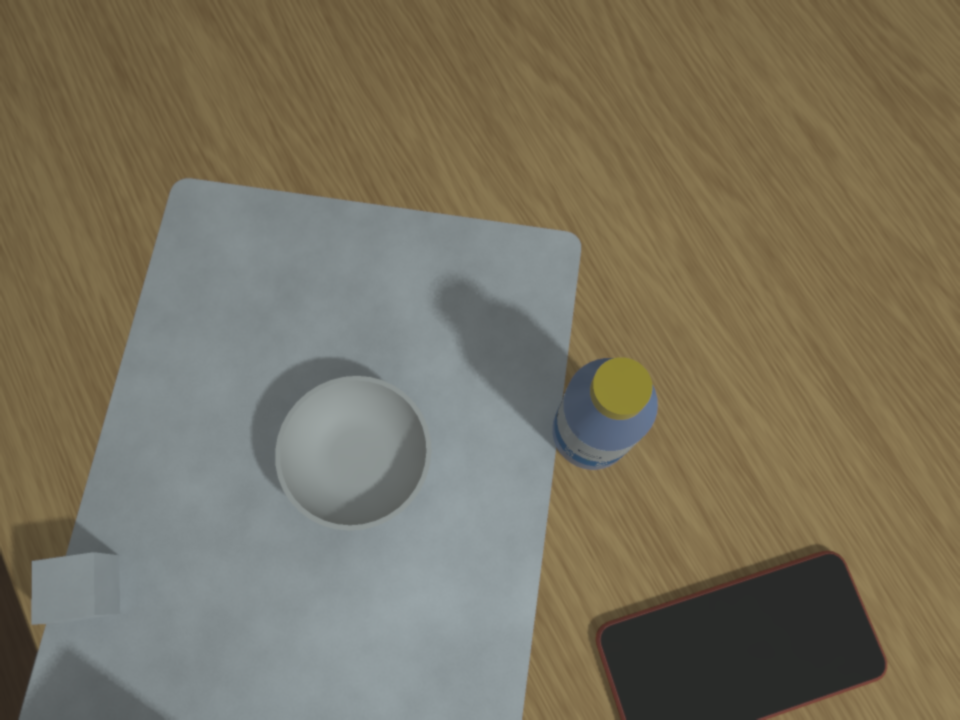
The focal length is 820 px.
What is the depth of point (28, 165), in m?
0.574
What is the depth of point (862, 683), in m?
0.474
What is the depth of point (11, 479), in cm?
51.2
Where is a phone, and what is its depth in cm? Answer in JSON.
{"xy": [745, 646], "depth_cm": 47.9}
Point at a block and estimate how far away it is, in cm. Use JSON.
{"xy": [75, 588], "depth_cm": 46.0}
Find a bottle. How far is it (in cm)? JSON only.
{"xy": [604, 412], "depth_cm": 41.7}
